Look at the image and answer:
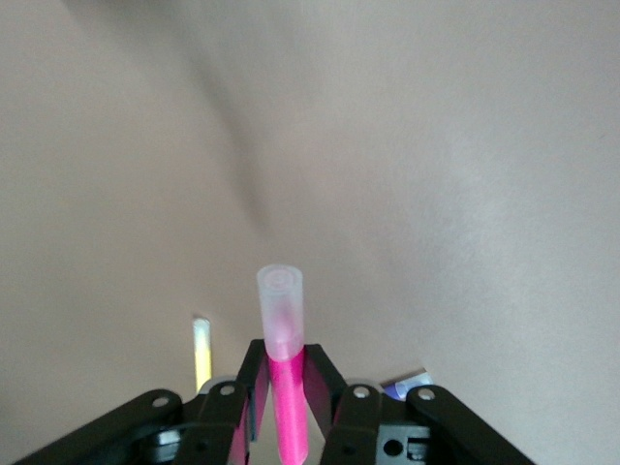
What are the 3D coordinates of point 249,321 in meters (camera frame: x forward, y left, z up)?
(0.375, 0.063, -0.084)

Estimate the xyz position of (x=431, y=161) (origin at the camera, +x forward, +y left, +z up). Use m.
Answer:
(0.279, -0.088, 0.056)

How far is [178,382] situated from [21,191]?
254 millimetres

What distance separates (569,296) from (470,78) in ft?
0.669

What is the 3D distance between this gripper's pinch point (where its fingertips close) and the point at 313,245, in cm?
16.9

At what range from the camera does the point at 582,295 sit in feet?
1.029

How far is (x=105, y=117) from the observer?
0.966ft

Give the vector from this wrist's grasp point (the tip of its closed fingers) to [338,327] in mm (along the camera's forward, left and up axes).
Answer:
(200, -35, -26)

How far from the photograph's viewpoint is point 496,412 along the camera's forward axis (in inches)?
15.34

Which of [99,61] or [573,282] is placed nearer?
[99,61]

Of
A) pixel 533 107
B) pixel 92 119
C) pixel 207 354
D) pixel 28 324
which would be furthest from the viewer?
pixel 28 324

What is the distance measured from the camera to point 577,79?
24.2cm

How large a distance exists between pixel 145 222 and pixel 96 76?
122 millimetres

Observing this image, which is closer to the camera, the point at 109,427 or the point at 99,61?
the point at 109,427

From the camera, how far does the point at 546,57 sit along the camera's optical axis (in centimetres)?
23.8

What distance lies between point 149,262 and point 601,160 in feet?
1.241

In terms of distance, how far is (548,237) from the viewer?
0.294 meters

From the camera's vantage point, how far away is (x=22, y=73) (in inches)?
11.27

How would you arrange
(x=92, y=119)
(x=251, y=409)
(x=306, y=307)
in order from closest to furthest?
1. (x=251, y=409)
2. (x=92, y=119)
3. (x=306, y=307)

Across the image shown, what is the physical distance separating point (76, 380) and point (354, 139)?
0.441 m

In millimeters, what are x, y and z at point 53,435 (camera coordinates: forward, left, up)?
(518, 360, -277)

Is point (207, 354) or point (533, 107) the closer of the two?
point (533, 107)

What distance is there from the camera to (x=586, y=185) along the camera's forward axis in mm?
272

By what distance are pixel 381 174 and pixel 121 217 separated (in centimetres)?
23.1

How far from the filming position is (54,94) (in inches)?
11.45

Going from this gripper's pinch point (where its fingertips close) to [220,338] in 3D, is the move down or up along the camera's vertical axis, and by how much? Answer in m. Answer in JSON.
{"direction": "down", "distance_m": 0.044}

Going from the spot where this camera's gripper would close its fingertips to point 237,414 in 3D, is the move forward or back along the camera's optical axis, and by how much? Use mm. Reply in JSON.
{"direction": "back", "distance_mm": 56}
